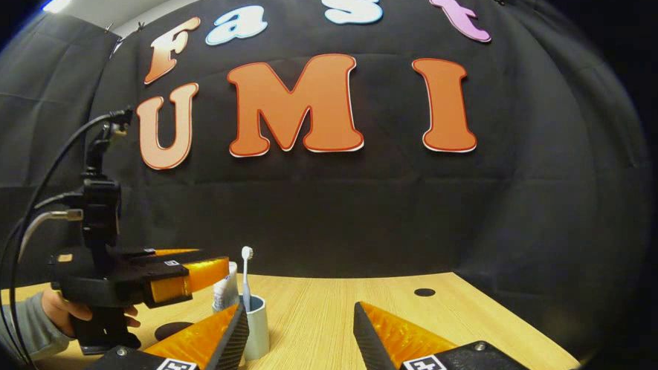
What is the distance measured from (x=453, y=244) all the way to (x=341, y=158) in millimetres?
420

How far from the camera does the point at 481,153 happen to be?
1.972ft

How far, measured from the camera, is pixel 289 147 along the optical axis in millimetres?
659

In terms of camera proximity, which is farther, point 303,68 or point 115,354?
point 303,68

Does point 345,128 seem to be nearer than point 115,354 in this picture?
No

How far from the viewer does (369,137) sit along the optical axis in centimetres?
63.7

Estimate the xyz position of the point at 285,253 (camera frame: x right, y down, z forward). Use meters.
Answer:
(-0.123, 0.222, 0.673)

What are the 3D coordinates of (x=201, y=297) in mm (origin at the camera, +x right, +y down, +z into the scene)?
(-311, 311, 487)

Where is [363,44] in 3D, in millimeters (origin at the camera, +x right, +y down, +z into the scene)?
(121, -487, 626)

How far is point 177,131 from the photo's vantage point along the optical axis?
711 millimetres

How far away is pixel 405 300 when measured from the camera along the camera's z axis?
496mm

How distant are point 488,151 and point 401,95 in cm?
30.3

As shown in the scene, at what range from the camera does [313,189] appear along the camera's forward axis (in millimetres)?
659

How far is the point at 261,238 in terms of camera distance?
67.9 centimetres

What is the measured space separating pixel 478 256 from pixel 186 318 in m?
0.791

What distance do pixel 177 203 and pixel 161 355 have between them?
78.9cm

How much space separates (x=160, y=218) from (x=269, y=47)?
0.774 m

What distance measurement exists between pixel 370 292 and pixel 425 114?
54.9 centimetres

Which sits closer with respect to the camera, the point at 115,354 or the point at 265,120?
the point at 115,354

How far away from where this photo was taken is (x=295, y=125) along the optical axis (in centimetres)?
65.4

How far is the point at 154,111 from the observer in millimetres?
731
